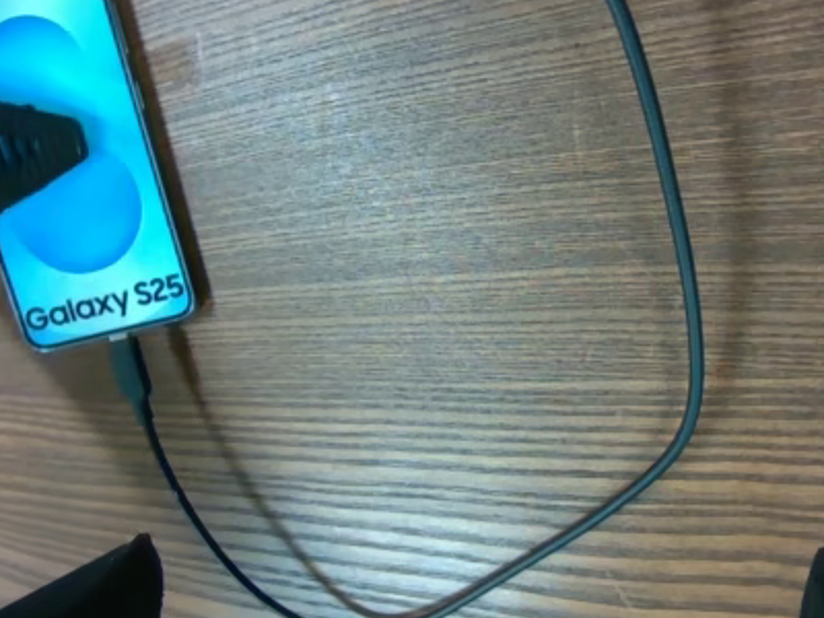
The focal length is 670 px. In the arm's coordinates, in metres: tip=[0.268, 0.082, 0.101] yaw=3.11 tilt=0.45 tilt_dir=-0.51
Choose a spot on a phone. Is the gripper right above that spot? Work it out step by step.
Phone: pixel (19, 23)
Going straight down, the gripper lands at: (636, 372)
Offset right in the picture ≈ -0.231 m
Offset up in the picture ≈ 0.112 m
Picture right, in the arm's axes = (cos(yaw), sin(yaw)) = (cos(3.11), sin(3.11)) = (-1.000, 0.032)
Picture up, in the arm's axes = (-sin(yaw), cos(yaw)) = (-0.032, -1.000)
Move = offset right × picture right + offset up × picture up = -0.231 × (-1.000, 0.032) + 0.112 × (-0.032, -1.000) = (0.227, -0.119) m
New position = tip + move = (0.268, 0.082) + (0.227, -0.119) = (0.495, -0.037) m
Distance to move = √(0.227² + (-0.119)²) = 0.256 m
Lined up (within 0.02 m)? 0.256 ≥ 0.02, so no
